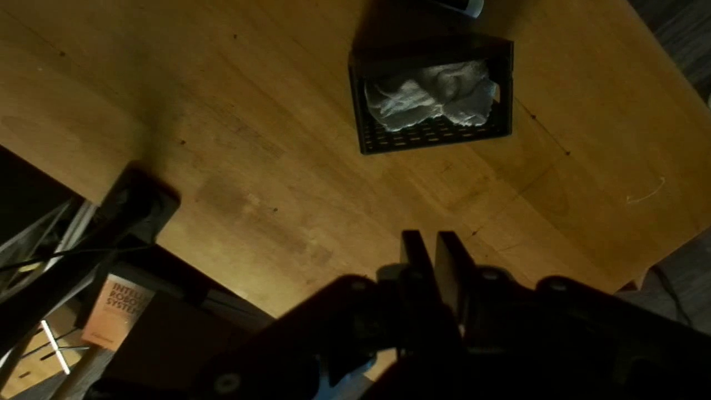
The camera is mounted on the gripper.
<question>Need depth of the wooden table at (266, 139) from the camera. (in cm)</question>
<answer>Around 49.7 cm</answer>
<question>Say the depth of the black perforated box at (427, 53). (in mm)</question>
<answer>Around 341 mm</answer>
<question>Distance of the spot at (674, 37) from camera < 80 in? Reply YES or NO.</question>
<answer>YES</answer>
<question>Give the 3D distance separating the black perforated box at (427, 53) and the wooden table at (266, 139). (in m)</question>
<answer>Around 0.236 m</answer>
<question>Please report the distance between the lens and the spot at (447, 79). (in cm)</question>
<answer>Around 37.2 cm</answer>
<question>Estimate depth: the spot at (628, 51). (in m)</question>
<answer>Around 0.455 m</answer>
